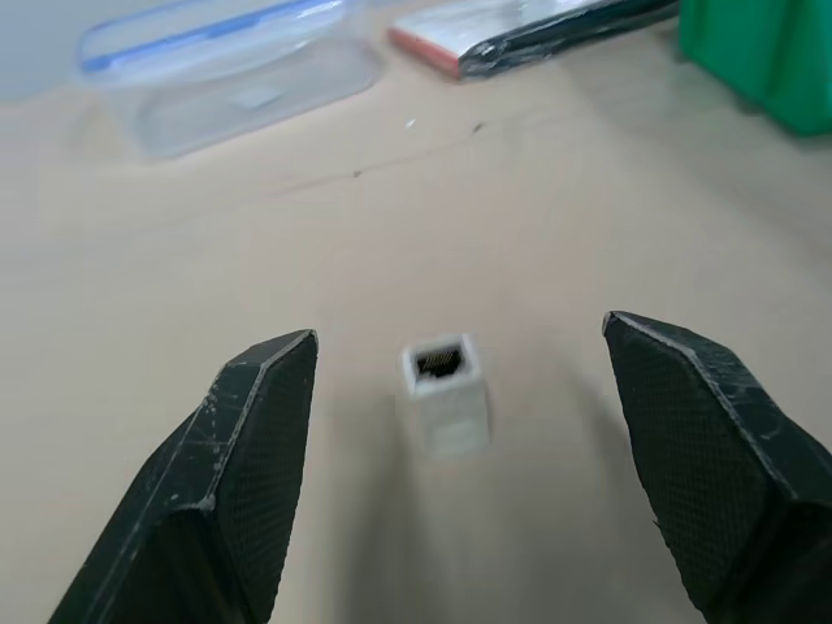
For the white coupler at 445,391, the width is 18 mm.
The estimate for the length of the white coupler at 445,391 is 30 mm.
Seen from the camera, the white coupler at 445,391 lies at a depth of 121 mm.
